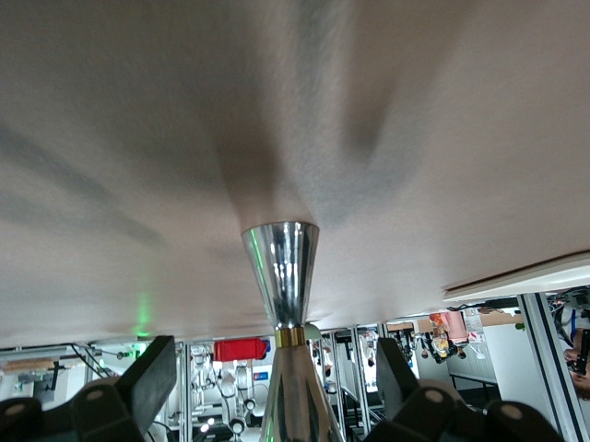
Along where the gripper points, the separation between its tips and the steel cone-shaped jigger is 13 mm.
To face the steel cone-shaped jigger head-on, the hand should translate 2 mm to the right and 50 mm up.
